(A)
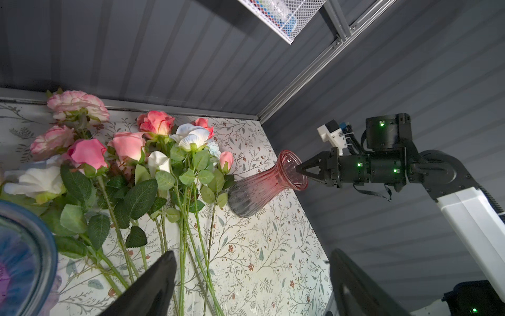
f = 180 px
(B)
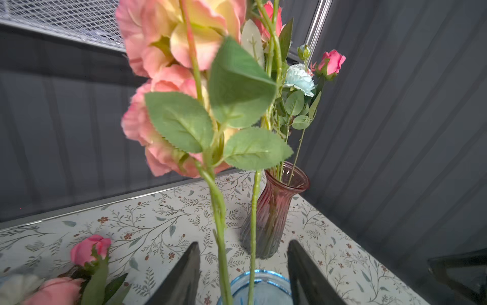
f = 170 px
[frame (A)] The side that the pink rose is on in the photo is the left.
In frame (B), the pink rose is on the left.
